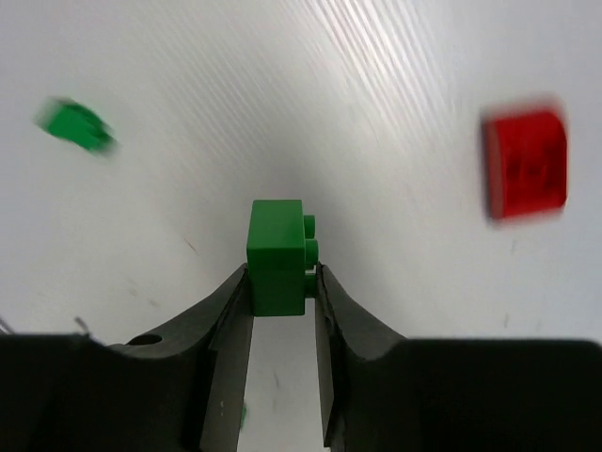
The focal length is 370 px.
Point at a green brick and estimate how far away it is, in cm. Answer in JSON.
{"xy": [280, 244], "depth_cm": 12.4}
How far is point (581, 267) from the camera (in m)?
0.219
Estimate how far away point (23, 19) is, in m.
0.193
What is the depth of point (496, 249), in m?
0.219
